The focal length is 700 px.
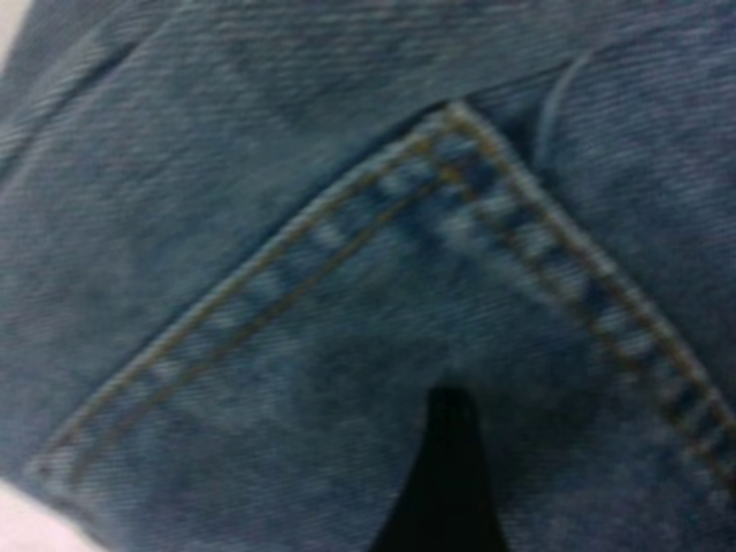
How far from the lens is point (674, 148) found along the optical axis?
0.11 m

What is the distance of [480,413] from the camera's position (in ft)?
0.40

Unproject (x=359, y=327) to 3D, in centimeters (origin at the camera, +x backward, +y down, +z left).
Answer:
(-11.9, 0.7, 0.3)

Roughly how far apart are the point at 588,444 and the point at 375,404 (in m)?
0.04

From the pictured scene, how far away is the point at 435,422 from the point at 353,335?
20mm

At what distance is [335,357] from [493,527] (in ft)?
0.15

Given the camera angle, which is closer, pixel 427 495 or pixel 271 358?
pixel 427 495

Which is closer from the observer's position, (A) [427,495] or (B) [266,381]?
(A) [427,495]

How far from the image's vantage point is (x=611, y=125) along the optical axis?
108mm

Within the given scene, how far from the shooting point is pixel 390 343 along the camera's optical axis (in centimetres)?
12.0

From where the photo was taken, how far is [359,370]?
0.401 ft

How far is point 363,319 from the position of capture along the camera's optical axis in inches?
4.68

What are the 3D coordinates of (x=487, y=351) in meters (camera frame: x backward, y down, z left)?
(-0.119, 0.011, -0.019)

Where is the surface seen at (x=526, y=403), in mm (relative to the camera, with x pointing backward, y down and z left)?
(-121, 20, -26)

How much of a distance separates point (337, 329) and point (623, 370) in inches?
1.90

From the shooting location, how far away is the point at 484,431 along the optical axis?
0.12 m

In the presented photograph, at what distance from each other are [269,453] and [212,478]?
0.039 feet

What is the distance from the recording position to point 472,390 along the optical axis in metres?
0.12

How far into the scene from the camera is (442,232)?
11.4 cm
